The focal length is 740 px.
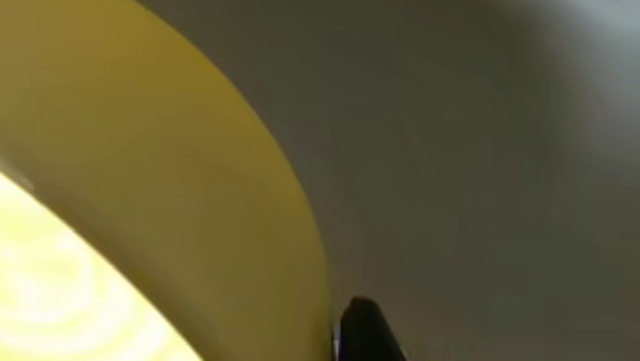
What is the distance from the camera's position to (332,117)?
0.189m

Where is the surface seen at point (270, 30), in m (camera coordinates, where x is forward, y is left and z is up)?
(0.178, 0.012, 0.037)

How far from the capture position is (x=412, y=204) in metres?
0.199

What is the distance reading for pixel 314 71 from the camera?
0.182 m

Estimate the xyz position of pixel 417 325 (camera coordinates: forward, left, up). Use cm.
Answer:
(22.0, -2.8, -4.1)

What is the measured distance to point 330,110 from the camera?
18.8 cm

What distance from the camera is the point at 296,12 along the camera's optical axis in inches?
6.88

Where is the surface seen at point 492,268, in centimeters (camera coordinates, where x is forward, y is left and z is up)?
(20.7, -4.7, -2.4)

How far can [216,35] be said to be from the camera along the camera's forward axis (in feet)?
0.593

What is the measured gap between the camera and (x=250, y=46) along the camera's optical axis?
0.181 m

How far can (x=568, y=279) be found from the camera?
20.5cm

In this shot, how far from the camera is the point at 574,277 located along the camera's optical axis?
205 mm
